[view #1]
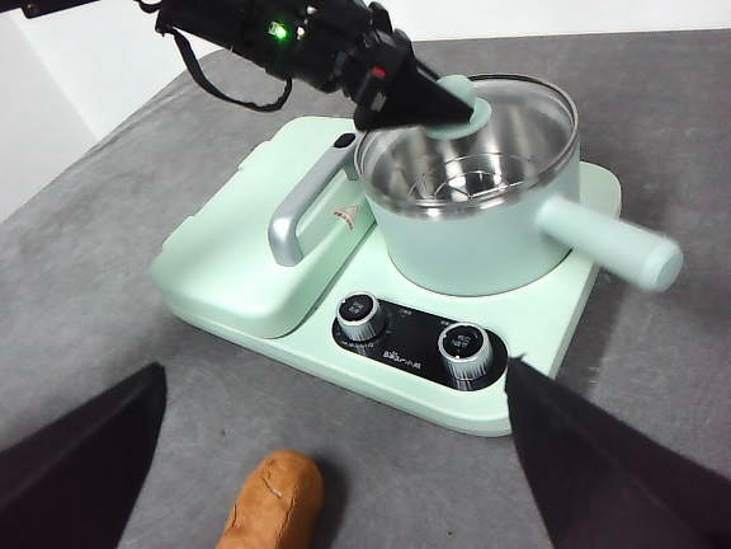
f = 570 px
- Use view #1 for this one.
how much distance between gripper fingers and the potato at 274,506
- 28.1 cm
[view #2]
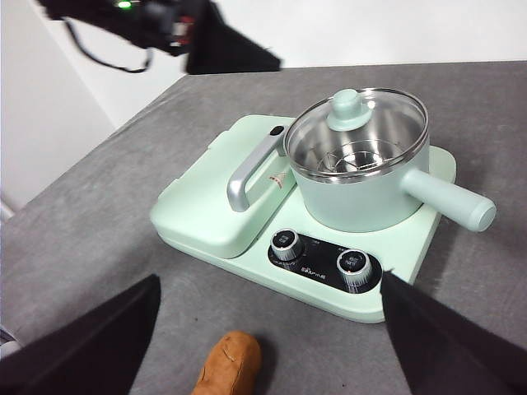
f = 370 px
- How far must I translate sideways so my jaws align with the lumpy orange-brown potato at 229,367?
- left by 4.1 cm
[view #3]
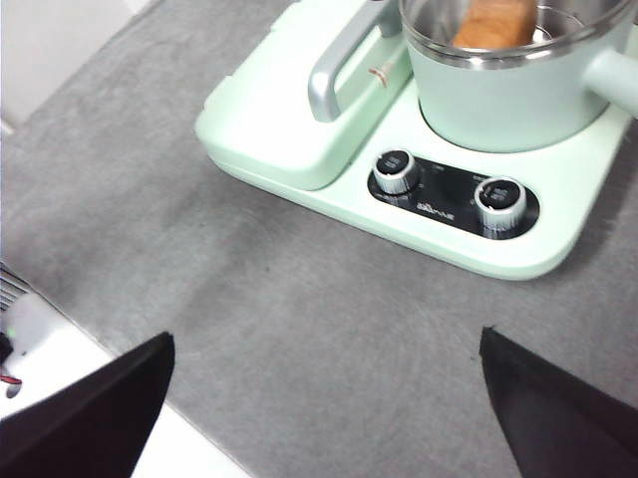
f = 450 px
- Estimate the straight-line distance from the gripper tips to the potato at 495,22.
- 27.9 cm
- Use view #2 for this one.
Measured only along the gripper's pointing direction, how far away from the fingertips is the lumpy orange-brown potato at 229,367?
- 17.5 cm
